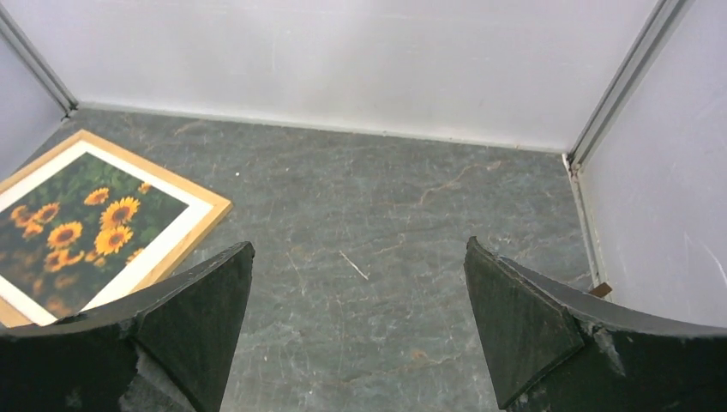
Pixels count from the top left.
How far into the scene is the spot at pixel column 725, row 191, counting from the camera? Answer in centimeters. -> 39.9 cm
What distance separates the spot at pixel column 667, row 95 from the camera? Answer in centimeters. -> 51.3 cm
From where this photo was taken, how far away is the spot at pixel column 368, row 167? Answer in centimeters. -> 72.9 cm
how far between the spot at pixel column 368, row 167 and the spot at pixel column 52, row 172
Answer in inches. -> 25.2 in
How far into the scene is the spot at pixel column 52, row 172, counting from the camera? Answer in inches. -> 29.3 in
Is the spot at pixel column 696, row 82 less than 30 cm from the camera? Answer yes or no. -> No
